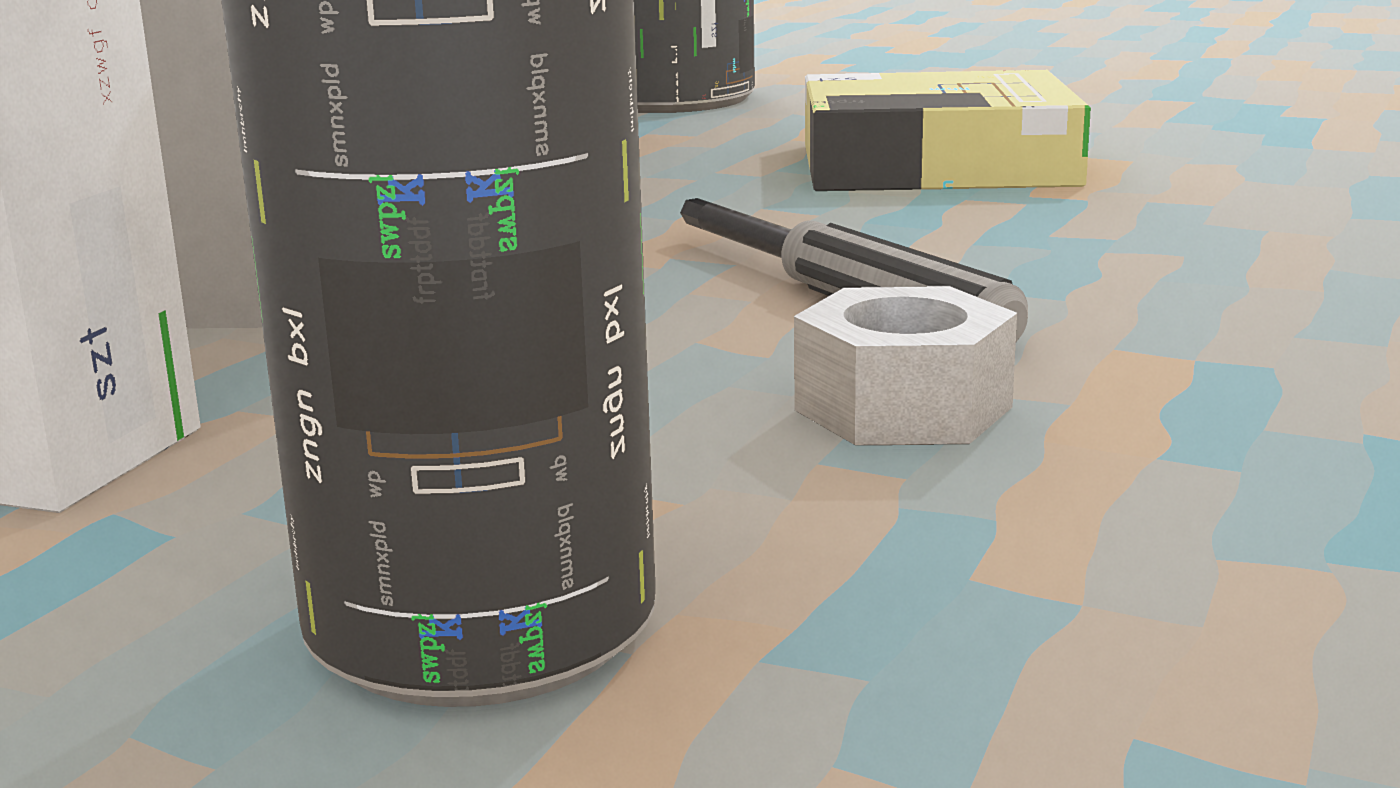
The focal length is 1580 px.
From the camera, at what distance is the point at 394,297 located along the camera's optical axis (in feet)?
0.641

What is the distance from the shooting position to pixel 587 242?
0.203 m

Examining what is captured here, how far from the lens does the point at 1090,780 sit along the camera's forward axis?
200 mm

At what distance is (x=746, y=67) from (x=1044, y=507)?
410mm

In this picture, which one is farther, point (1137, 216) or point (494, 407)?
point (1137, 216)

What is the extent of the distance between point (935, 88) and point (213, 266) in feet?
0.843

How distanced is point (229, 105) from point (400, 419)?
0.194m

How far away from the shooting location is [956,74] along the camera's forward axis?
1.828 feet

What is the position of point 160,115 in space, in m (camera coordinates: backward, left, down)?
(-0.369, 0.126, -0.065)

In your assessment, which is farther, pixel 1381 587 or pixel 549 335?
pixel 1381 587

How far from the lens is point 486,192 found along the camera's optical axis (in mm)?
192

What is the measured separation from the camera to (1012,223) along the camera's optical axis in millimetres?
464

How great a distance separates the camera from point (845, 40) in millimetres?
830

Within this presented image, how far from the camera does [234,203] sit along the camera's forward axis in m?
0.376

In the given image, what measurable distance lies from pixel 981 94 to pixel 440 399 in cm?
35.6

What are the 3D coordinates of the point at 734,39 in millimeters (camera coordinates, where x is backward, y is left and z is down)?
(-643, -14, -144)

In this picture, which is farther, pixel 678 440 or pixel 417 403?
pixel 678 440

